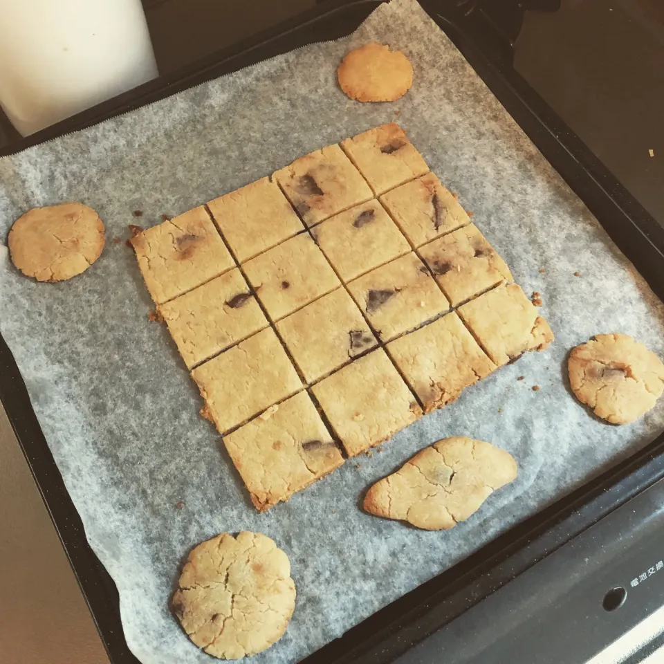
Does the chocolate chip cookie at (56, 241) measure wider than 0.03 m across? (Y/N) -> Y
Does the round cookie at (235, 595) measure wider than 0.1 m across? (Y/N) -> N
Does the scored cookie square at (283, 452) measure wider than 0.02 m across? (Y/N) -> Y
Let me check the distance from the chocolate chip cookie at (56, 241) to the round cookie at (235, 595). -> ~0.214 m
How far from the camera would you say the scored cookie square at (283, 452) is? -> ~0.476 m
